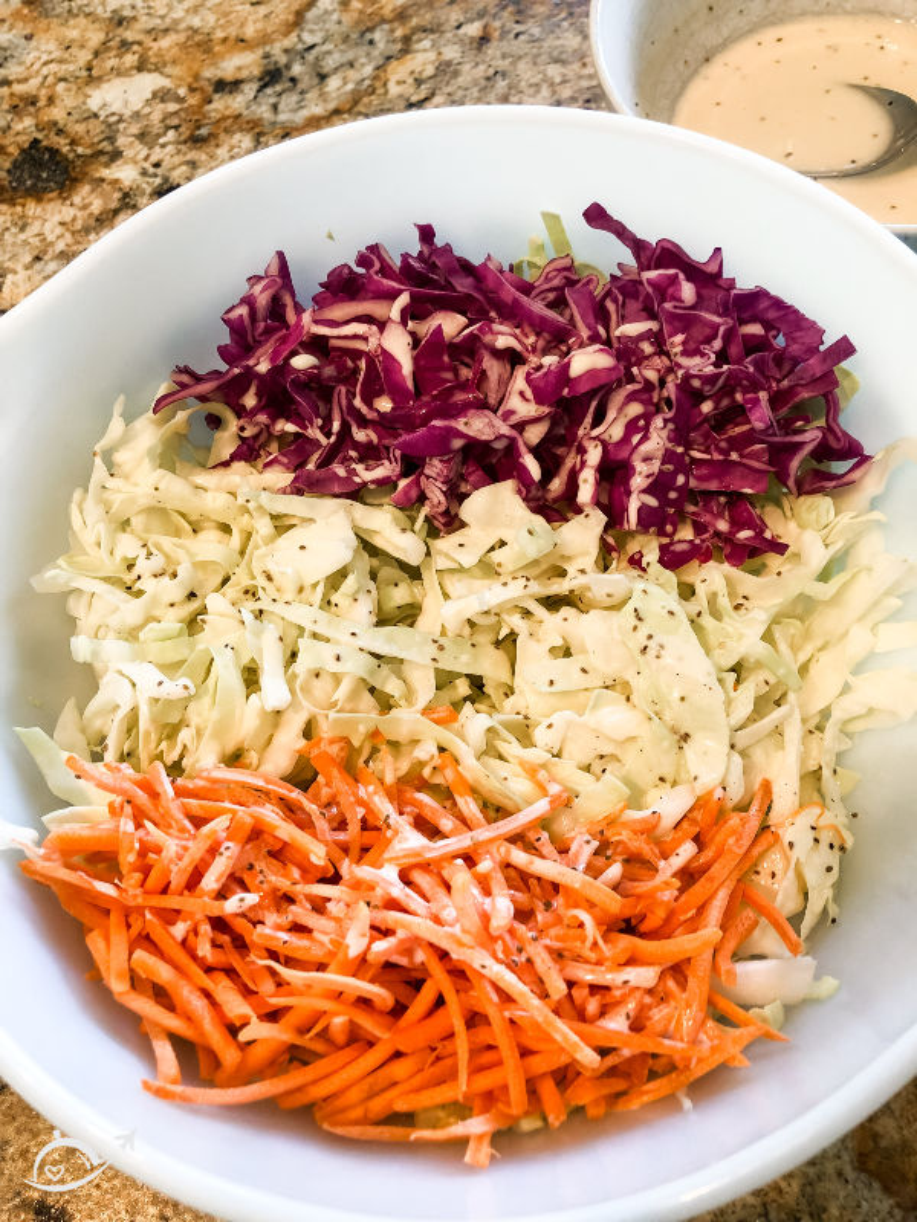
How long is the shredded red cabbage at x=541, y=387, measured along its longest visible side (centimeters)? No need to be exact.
Approximately 18 cm.
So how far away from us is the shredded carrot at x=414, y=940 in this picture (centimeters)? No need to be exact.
About 35 cm from the camera.
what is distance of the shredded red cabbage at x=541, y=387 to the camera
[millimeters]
Maybe 400 mm.
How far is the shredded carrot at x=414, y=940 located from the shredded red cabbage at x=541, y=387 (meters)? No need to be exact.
~0.15 m
